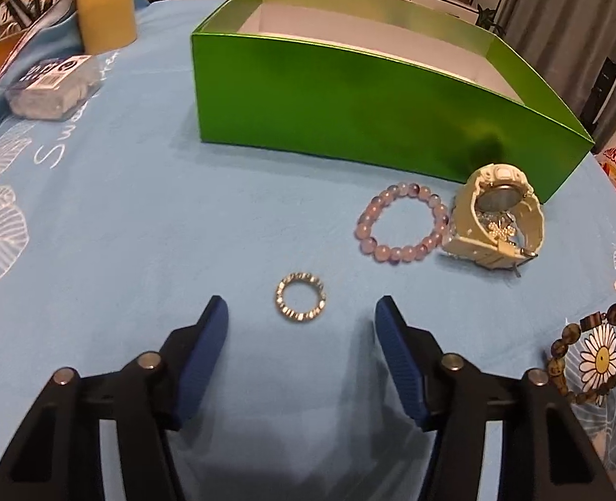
- which nearer the surface at (222, 358) vs the surface at (500, 176): The surface at (222, 358)
- depth of the surface at (279, 466): 98 millimeters
- the surface at (389, 466) depth (from camera): 102 millimeters
- camera range to the surface at (484, 300): 149 millimeters
- sensor-to-surface at (519, 186) distance: 151 millimeters
- the surface at (495, 445) depth from viewpoint: 107 millimeters
- 3D dist the surface at (279, 466) to the surface at (495, 445): 102 millimeters
